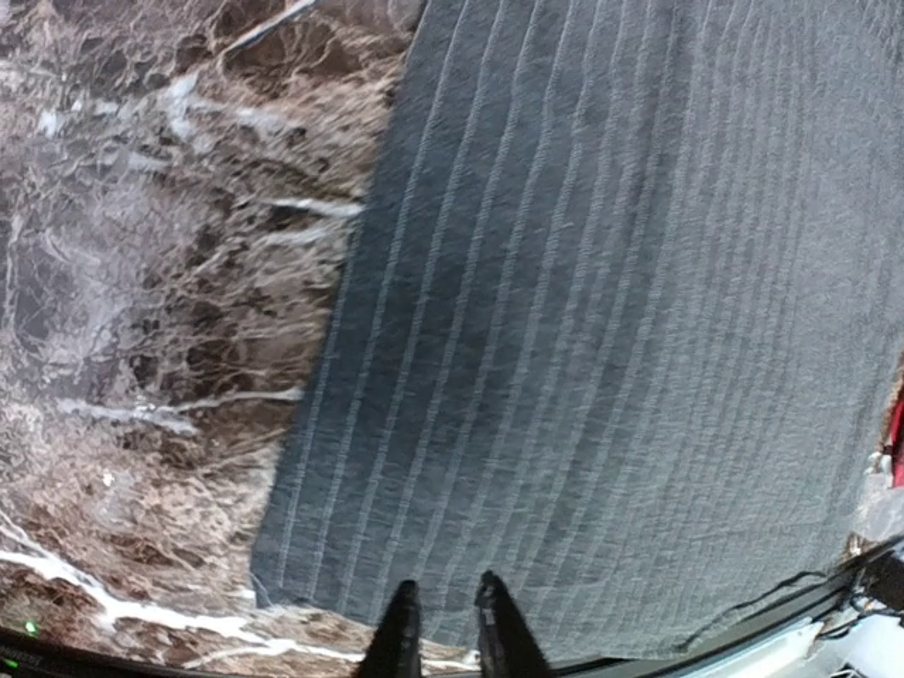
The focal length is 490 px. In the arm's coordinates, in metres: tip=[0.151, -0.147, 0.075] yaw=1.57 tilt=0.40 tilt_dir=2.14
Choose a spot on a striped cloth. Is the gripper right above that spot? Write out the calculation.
Striped cloth: at (601, 384)
Going straight down, the gripper lands at: (383, 472)
Error right in the picture ~ 0.078 m
Error up in the picture ~ 0.021 m
Picture right, in the arm's axes = (cos(yaw), sin(yaw)) = (cos(1.57), sin(1.57)) = (0.001, 1.000)
Picture up, in the arm's axes = (-sin(yaw), cos(yaw)) = (-1.000, 0.001)
Move = error right * picture right + error up * picture up = 0.078 * (0.001, 1.000) + 0.021 * (-1.000, 0.001) = (-0.021, 0.078) m
Target = tip + move = (0.151, -0.147) + (-0.021, 0.078) = (0.130, -0.069) m
Length of the move = sqrt((-0.021)**2 + 0.078**2) = 0.081 m
Lined up (within 0.02 m)? 0.081 >= 0.02, so no
